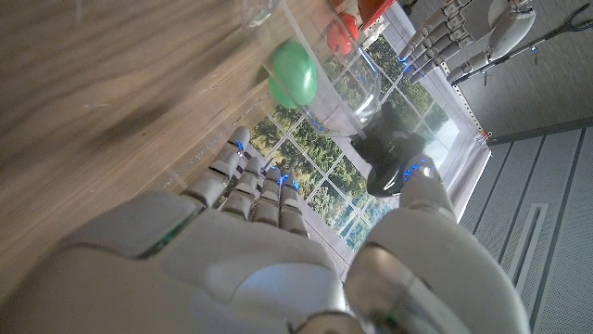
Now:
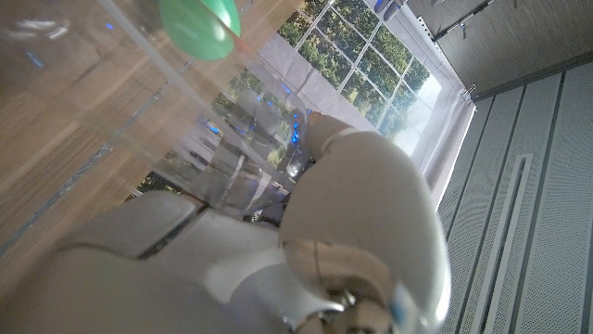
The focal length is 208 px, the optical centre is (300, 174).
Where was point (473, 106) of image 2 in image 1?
[488, 151]
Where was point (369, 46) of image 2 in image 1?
[395, 88]
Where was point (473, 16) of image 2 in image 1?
[495, 66]
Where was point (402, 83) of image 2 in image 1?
[422, 123]
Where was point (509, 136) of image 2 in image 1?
[525, 184]
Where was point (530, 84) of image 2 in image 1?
[549, 136]
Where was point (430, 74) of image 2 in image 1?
[449, 118]
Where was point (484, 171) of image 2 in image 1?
[497, 214]
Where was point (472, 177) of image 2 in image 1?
[485, 219]
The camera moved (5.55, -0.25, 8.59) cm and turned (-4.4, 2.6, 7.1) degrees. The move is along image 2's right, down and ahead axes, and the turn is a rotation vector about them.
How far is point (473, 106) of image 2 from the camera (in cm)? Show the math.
Same point in image 1: (488, 151)
Lens distortion: small
Corrected for the turn = (488, 151) rotated by (4.4, -2.6, -7.1) degrees = (469, 114)
Parallax in y = 114 − 106 = 8 px, too small to triangulate
Depth ≈ 99.6 cm
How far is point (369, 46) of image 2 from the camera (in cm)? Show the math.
Same point in image 1: (395, 88)
Lens distortion: small, but non-square pixels can throw off triangulation
Depth ≈ 81.6 cm
